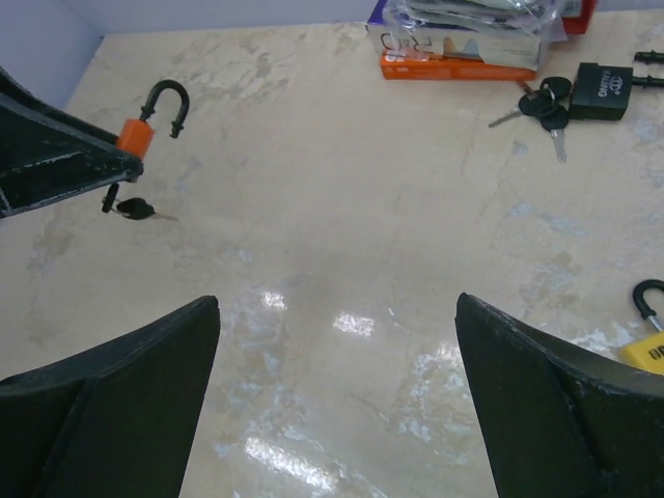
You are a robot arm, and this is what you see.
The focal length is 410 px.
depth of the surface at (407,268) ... 416 millimeters
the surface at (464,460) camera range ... 344 millimeters
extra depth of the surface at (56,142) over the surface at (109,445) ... 170 millimeters
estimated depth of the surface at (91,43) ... 777 millimeters
